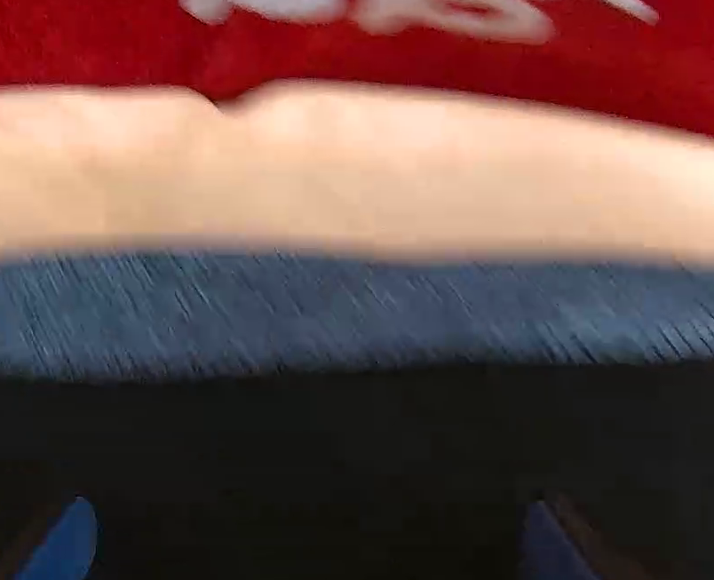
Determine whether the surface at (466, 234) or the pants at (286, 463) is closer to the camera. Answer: the pants at (286, 463)
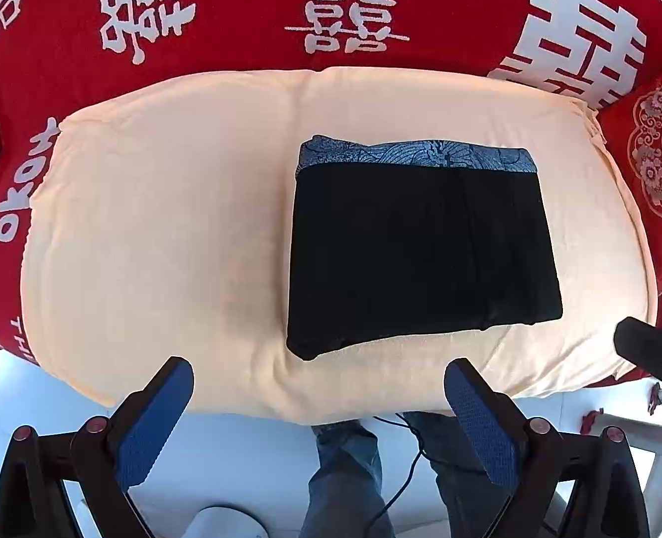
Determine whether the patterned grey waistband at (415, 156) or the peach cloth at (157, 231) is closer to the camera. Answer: the patterned grey waistband
